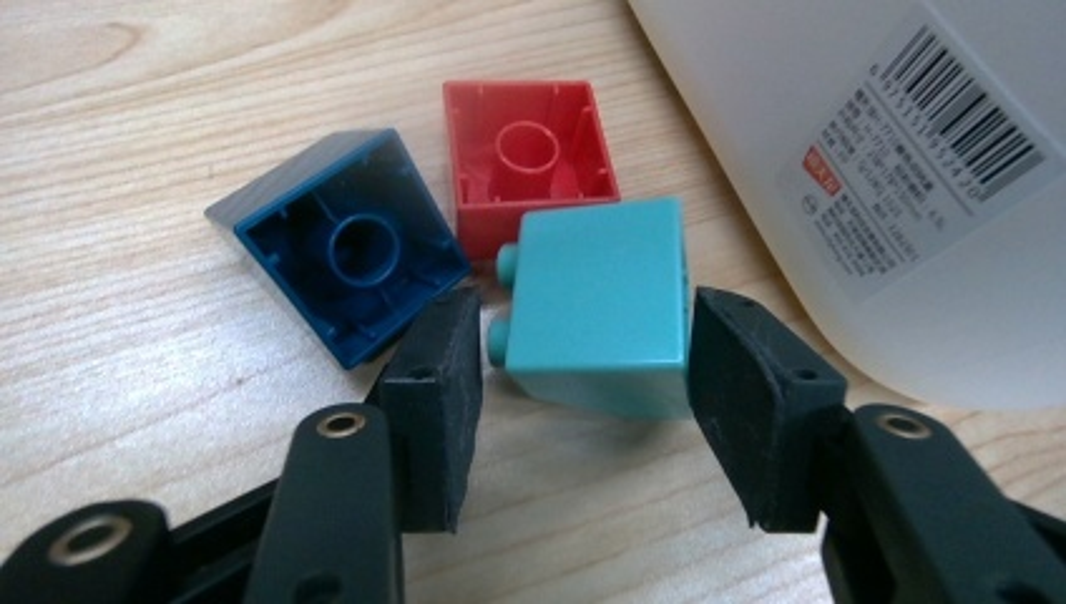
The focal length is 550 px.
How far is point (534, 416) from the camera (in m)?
0.11
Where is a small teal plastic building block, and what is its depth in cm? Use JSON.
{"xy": [602, 308], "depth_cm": 8.1}
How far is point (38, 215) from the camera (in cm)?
11.1
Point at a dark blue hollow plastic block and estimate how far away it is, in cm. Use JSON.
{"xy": [345, 237], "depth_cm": 9.7}
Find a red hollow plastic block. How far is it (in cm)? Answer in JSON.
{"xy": [529, 157], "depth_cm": 11.4}
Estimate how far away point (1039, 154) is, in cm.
6.7
